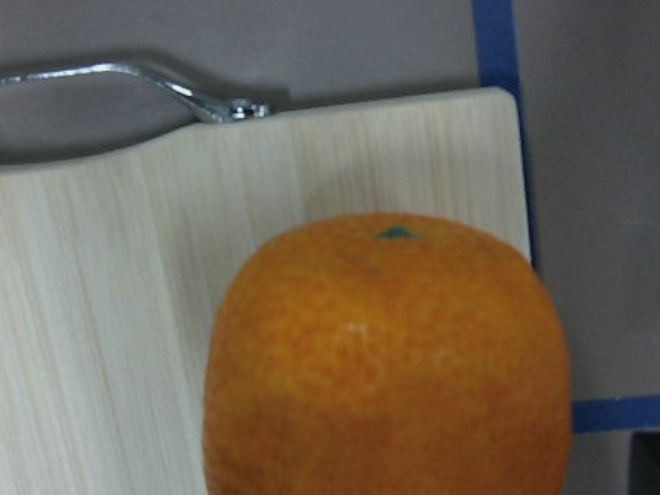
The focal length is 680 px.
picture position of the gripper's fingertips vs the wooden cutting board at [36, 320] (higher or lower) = lower
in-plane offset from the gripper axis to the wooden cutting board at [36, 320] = 10.0 cm to the left / 2.4 cm up
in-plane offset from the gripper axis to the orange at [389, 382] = 0.8 cm to the left / 3.1 cm up
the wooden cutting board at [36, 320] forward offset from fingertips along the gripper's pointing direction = 2.5 cm
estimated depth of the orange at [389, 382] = 12.1 cm
